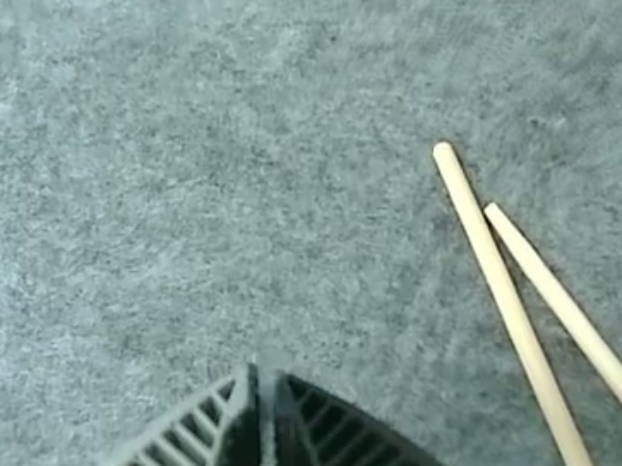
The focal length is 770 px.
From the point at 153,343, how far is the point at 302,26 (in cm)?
10.7

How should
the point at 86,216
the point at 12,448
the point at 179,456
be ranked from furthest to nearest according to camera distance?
1. the point at 86,216
2. the point at 12,448
3. the point at 179,456

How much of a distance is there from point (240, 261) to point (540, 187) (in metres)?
0.084

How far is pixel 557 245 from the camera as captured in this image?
0.202m

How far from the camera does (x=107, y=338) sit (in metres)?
0.211

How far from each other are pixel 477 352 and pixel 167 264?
88 millimetres

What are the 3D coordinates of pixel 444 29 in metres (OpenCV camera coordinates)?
(0.040, -0.061, 0.233)

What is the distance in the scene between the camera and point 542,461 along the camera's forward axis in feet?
0.596

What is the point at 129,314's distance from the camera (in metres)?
0.212

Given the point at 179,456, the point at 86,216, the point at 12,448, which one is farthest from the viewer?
the point at 86,216

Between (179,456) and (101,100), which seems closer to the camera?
(179,456)

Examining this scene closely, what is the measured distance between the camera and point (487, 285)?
200 mm

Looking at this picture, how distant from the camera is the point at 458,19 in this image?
0.234 meters

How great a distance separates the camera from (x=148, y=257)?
218mm

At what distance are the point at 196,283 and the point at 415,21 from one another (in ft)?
0.337

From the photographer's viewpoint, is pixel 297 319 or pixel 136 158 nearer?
pixel 297 319

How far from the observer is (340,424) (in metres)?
0.119

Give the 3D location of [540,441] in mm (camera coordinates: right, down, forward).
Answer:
(55, 50, 183)

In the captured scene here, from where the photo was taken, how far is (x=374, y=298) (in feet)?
0.668

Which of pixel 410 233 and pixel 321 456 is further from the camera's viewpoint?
pixel 410 233

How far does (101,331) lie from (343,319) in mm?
66

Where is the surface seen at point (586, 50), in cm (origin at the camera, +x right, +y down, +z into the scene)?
(7.9, -5.2, 22.4)

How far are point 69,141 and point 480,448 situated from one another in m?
0.149
